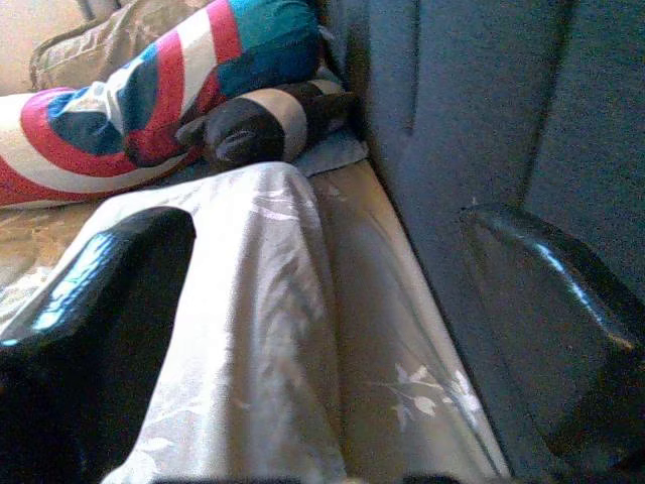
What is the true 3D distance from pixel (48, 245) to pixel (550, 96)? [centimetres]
79.8 centimetres
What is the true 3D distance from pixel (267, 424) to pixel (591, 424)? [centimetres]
26.2 centimetres
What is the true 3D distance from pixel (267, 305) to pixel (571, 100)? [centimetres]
28.4 centimetres
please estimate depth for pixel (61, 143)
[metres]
0.691 metres
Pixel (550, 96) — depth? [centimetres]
23.5 centimetres
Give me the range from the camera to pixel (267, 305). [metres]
0.382 metres
